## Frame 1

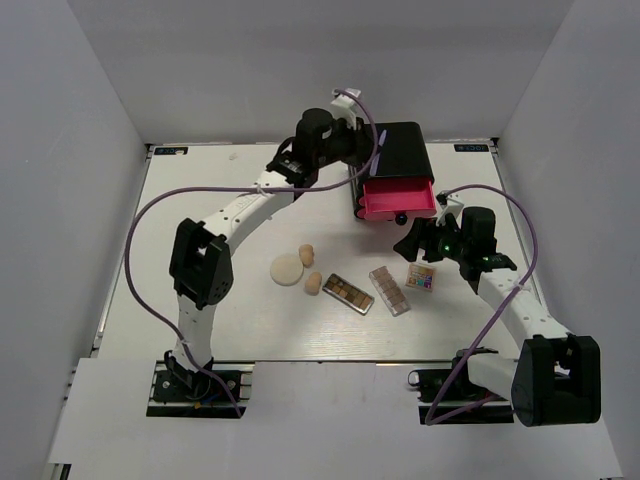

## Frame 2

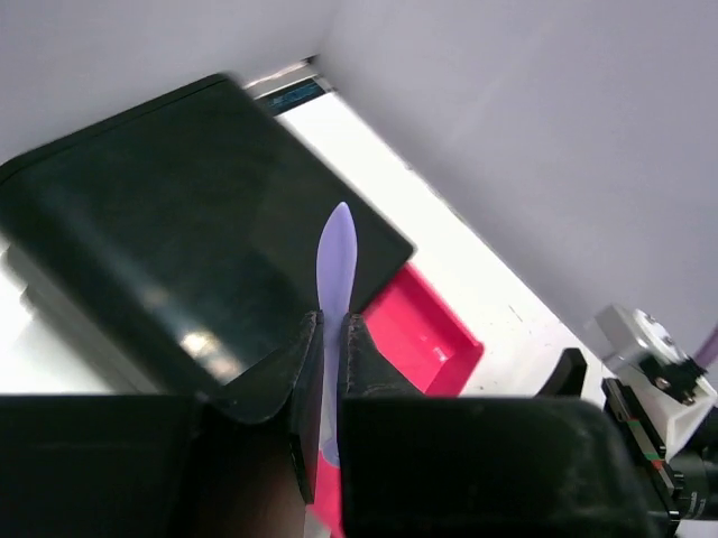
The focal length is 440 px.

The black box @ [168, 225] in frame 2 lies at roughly 0.242 m from the camera.
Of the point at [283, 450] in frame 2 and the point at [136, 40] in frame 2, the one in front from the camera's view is the point at [283, 450] in frame 2.
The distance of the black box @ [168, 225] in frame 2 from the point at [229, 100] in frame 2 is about 0.114 m.
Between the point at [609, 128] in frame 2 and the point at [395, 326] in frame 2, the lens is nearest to the point at [395, 326] in frame 2.
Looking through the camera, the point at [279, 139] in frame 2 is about 0.306 m away.
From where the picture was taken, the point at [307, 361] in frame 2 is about 0.108 m away.
